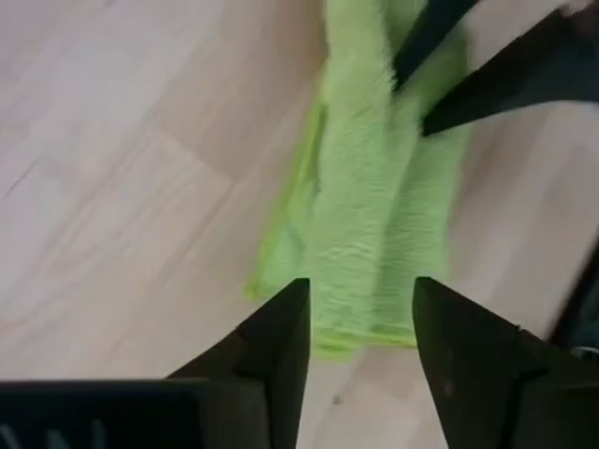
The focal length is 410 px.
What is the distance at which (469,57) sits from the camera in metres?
0.204

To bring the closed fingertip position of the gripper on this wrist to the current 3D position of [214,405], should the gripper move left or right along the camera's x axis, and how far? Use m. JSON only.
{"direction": "left", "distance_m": 0.025}

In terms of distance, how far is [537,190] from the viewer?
8.50 inches

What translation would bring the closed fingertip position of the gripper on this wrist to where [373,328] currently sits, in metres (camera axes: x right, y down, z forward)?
(0.017, 0.027, 0.074)

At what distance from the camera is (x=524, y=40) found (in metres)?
0.155

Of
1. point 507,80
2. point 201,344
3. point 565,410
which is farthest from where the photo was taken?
point 201,344

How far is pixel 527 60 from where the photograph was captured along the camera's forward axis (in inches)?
5.64

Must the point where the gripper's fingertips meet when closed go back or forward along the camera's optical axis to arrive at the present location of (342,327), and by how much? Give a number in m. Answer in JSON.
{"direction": "forward", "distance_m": 0.066}

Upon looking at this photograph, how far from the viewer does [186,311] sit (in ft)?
0.564

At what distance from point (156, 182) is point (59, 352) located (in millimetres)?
76

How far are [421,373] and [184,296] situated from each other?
12.0cm

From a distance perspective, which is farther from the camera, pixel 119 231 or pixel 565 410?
pixel 119 231

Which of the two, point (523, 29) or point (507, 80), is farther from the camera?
point (523, 29)

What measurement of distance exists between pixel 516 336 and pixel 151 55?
6.64 inches

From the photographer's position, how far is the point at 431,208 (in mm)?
189

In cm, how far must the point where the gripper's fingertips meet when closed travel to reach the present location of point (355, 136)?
8.3

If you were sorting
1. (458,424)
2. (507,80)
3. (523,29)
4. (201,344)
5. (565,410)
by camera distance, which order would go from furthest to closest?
(523,29), (201,344), (507,80), (458,424), (565,410)

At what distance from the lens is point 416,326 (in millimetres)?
99

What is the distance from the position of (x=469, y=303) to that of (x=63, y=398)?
75 mm

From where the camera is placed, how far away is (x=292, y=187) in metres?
0.178

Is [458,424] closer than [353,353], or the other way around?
[458,424]

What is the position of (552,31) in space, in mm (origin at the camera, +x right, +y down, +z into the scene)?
(93, -71, 142)

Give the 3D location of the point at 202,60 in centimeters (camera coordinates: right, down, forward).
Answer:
(-4.1, -7.0, 17.6)

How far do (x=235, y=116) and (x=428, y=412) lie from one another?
170 mm

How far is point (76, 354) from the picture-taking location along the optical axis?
0.162 metres

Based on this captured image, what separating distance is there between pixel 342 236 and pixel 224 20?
107 millimetres

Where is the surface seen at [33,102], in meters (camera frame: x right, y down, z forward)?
(-0.102, -0.047, 0.161)
